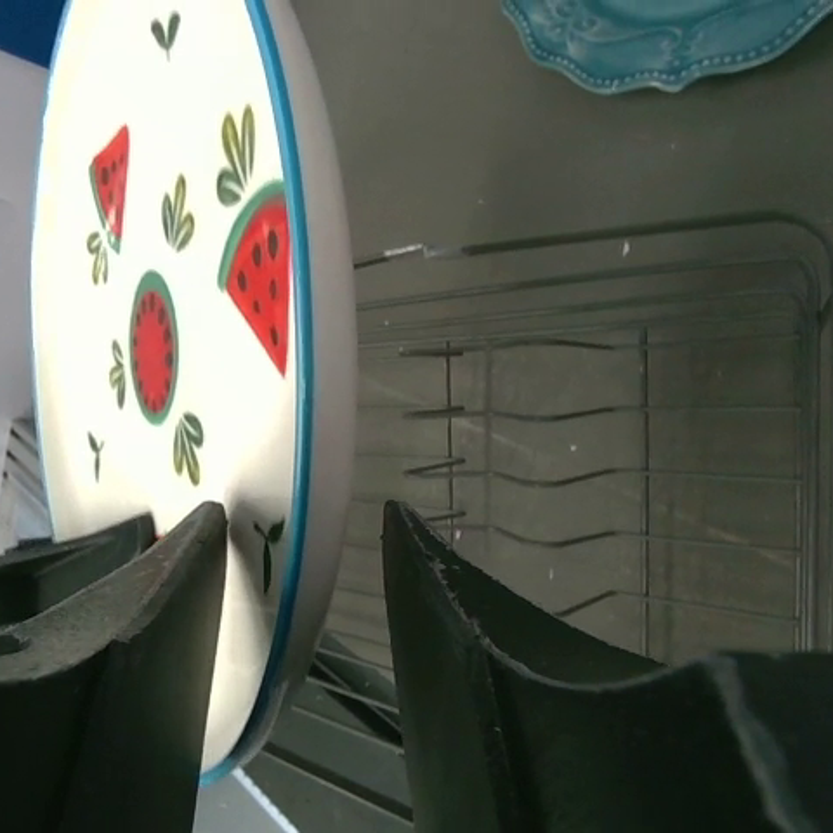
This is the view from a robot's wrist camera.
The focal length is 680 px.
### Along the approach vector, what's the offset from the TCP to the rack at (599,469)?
12.9 centimeters.

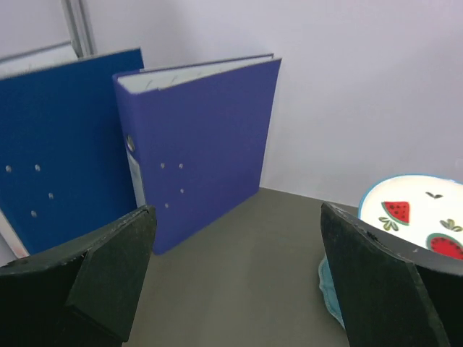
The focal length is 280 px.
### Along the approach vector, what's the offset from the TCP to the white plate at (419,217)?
8.8 centimeters.

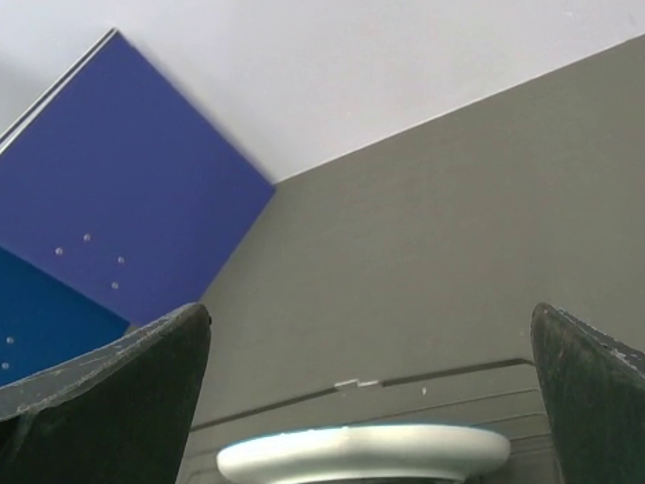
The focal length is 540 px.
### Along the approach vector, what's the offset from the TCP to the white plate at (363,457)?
2.0 centimeters.

